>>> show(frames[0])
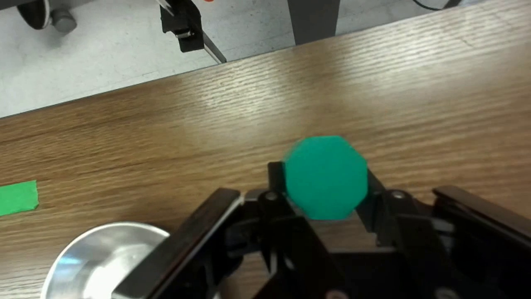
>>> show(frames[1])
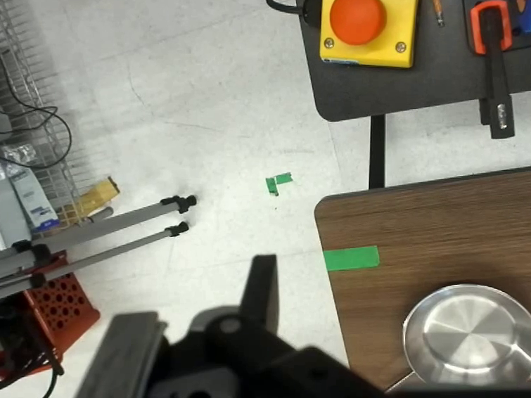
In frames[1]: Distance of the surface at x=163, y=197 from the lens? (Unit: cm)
approx. 152.3 centimeters
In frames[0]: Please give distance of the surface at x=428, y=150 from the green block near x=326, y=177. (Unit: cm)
approx. 11.3 centimeters
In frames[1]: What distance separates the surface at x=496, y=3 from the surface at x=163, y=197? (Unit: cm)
approx. 122.1 centimeters
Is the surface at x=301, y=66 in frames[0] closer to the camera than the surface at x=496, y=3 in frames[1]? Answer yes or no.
yes
